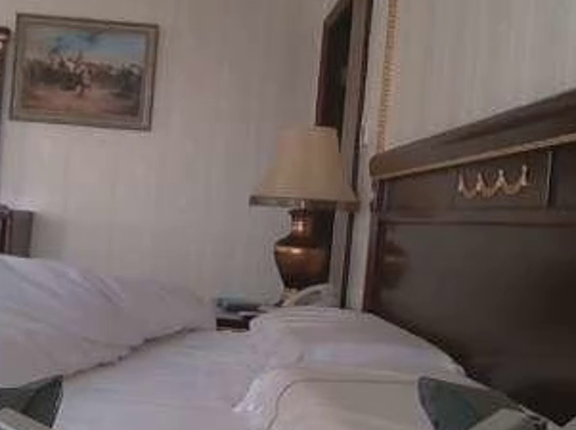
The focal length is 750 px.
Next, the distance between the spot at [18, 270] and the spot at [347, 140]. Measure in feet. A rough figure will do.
Around 7 ft.
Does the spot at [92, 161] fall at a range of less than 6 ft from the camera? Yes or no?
No.
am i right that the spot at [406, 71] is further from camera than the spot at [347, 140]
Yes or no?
No.
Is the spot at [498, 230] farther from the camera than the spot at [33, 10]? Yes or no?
No.
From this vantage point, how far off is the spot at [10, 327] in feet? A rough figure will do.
4 ft, roughly.
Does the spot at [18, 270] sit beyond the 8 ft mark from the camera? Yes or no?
No.
